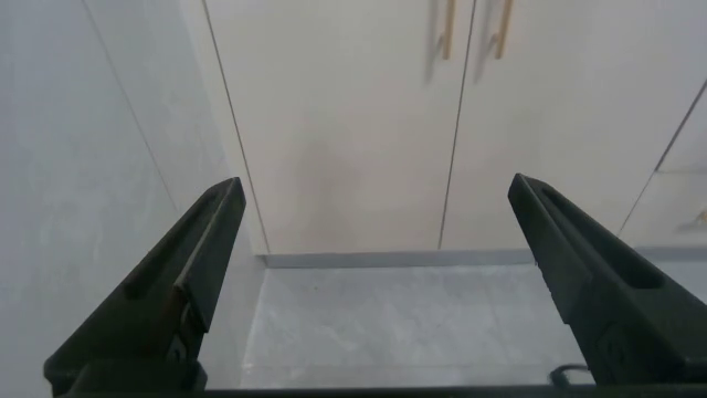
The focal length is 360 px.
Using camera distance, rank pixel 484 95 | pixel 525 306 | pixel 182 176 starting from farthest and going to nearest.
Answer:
pixel 525 306 > pixel 484 95 > pixel 182 176

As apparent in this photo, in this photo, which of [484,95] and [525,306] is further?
[525,306]

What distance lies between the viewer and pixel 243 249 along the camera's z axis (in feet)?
2.58

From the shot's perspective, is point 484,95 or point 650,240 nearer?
point 484,95

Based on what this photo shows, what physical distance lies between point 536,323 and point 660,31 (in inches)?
23.74

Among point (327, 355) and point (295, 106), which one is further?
point (327, 355)

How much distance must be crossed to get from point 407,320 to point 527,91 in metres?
0.54

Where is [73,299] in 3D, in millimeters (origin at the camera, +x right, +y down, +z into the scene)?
(-267, 91, 339)

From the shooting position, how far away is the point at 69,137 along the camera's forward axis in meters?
0.34

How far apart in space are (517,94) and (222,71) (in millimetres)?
498

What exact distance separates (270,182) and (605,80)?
0.63 meters

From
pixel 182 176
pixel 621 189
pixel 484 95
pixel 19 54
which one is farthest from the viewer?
pixel 621 189

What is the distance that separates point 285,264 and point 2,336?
0.67 metres

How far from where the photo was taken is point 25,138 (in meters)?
0.30

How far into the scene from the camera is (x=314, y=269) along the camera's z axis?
92.6 centimetres

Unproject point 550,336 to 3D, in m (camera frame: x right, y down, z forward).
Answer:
(0.438, 0.293, 0.788)

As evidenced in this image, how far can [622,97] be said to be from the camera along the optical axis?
2.013 ft

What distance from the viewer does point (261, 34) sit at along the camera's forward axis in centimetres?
55.5

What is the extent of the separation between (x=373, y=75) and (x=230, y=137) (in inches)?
11.23

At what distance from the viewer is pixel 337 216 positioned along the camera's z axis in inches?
30.74

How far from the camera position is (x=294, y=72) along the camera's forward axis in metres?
0.59

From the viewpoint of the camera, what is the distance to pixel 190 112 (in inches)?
22.11

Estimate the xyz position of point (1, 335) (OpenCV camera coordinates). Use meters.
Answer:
(-0.270, 0.101, 0.273)
